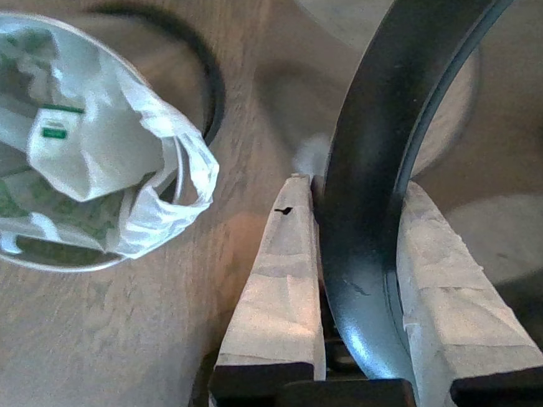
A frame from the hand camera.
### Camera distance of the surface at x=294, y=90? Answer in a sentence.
Relative to the camera, the surface at x=294, y=90 sits at a depth of 636 mm.

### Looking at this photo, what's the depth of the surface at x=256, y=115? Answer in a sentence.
The estimated depth of the surface at x=256, y=115 from the camera is 644 mm.

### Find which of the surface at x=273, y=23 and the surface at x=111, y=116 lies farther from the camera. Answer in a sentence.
For the surface at x=273, y=23 versus the surface at x=111, y=116, the deeper object is the surface at x=273, y=23.

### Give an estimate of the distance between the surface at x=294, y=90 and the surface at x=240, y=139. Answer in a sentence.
The straight-line distance between the surface at x=294, y=90 and the surface at x=240, y=139 is 114 mm.

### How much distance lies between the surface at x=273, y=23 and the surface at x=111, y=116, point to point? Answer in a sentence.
distance from the surface at x=273, y=23 to the surface at x=111, y=116 is roughly 324 mm

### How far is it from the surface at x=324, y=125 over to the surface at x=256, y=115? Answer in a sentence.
The 3D distance between the surface at x=324, y=125 and the surface at x=256, y=115 comes to 111 mm.

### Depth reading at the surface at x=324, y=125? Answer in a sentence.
In camera coordinates, the surface at x=324, y=125 has a depth of 655 mm.

